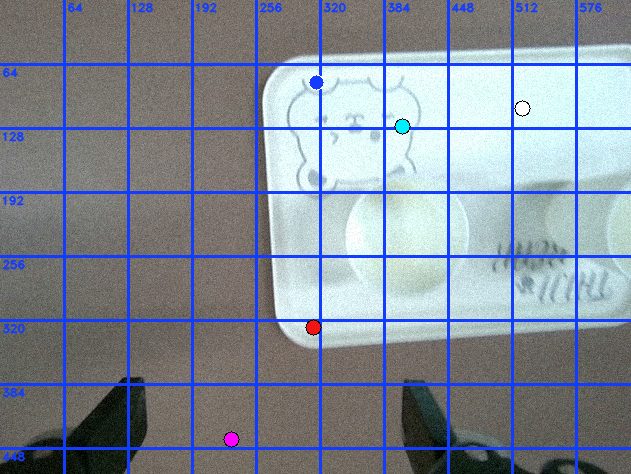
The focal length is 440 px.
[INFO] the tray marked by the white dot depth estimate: 34.7 centimeters
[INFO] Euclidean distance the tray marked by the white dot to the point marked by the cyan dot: 9.6 centimeters
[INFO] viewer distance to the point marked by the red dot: 35.1 centimeters
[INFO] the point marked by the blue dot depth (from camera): 33.0 centimeters
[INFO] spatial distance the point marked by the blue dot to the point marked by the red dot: 19.0 centimeters
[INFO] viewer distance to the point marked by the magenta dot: 36.3 centimeters
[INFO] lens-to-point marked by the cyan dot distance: 34.1 centimeters
